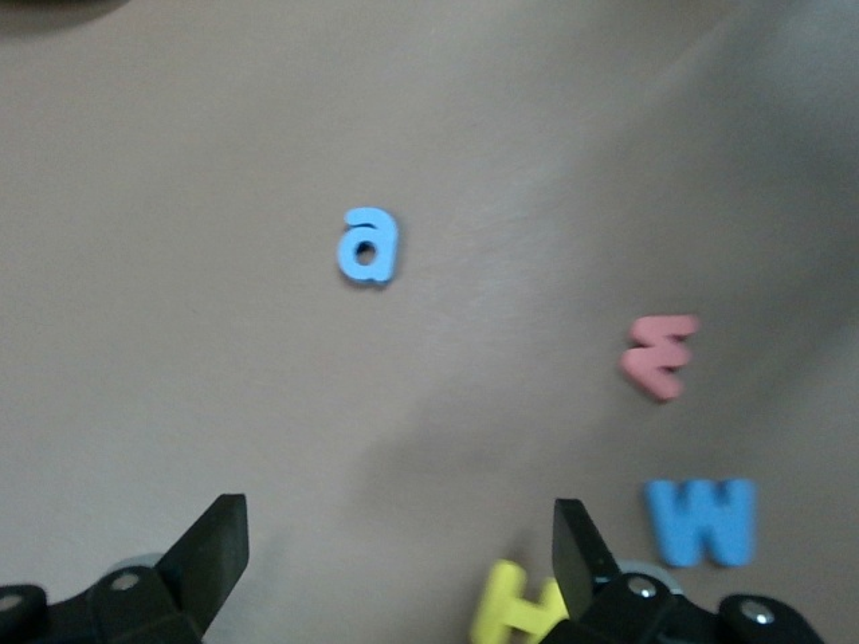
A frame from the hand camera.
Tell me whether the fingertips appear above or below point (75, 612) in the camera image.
The fingertips appear above point (75, 612) in the camera image.
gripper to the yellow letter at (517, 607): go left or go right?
It's right for the yellow letter at (517, 607).
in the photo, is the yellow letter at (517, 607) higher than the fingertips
No.
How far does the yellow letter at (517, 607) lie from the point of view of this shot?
190 millimetres, roughly.
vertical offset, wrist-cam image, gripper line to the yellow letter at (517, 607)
Target offset 42 millimetres down.
